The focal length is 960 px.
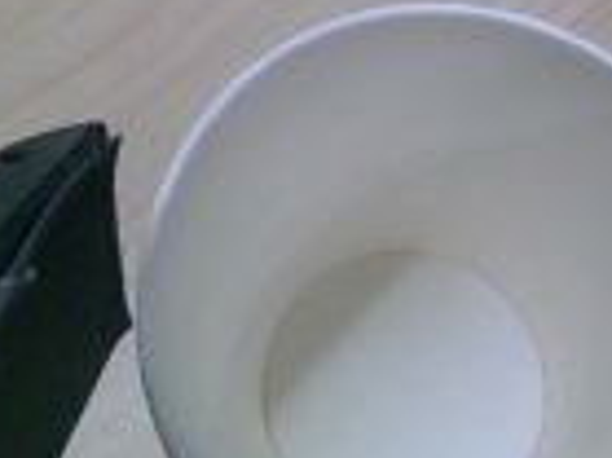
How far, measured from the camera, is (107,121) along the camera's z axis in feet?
0.672

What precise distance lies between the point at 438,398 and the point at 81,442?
66 millimetres

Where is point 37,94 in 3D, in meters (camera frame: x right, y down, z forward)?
(-0.057, -0.029, 0.207)

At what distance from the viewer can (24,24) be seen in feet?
0.697

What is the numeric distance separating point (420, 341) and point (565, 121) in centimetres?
6.5

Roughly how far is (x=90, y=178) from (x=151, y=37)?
0.414 feet

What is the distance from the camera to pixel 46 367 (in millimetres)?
83

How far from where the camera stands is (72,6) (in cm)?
21.4

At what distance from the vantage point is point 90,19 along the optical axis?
213 mm

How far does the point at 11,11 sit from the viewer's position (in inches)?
8.41

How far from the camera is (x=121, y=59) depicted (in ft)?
0.687

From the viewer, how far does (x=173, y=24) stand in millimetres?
212

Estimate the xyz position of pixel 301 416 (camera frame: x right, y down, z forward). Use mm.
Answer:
(0, 34, 182)

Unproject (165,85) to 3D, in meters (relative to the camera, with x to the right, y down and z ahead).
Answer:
(-0.030, -0.031, 0.207)

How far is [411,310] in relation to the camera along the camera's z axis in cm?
18.6
